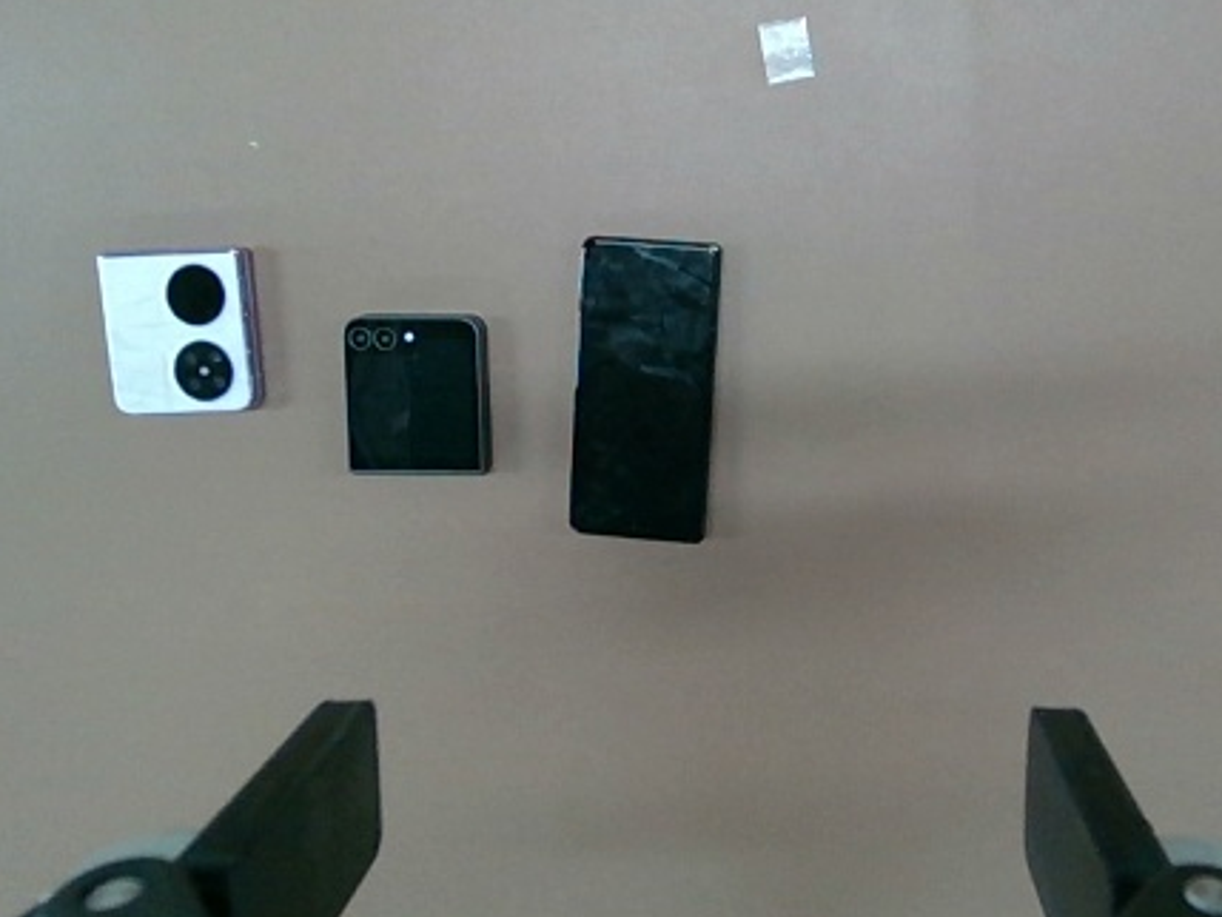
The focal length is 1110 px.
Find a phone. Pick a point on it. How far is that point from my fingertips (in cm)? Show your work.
Where the fingertips would meet: pixel (706, 734), depth ≈ 16.4 cm
Phone: pixel (642, 431), depth ≈ 56.4 cm
Ahead = object depth − fingertip depth = 56.4 − 16.4 = 40.0 cm
Right of the fingertips ≈ -5.7 cm
Down from the fingertips ≈ -0.4 cm
Straight-line distance = √(ahead² + right² + down²) = √(40.0² + (-5.7)² + (-0.4)²) = 40.4 cm
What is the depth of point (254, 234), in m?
0.57
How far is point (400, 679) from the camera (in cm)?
60.2
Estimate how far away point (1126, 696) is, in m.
0.59
